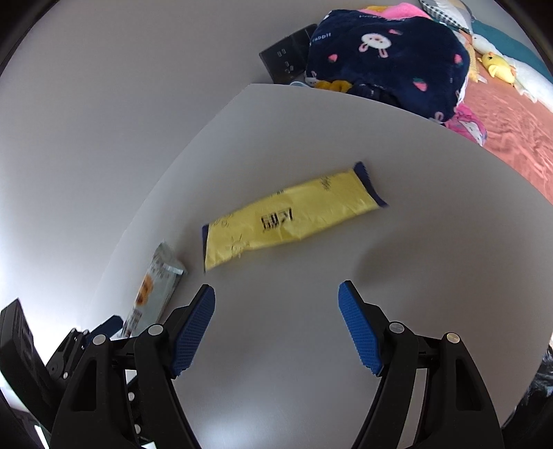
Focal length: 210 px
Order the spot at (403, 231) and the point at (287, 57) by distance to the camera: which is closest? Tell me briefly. The spot at (403, 231) sits closer.
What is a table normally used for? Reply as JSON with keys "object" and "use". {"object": "table", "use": "holding things on a flat surface"}
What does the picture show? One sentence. A black gripper is over a pale grey table holding a long yellow item with dark ends and a smaller silvery and brown item, with soft, colourful things in the background.
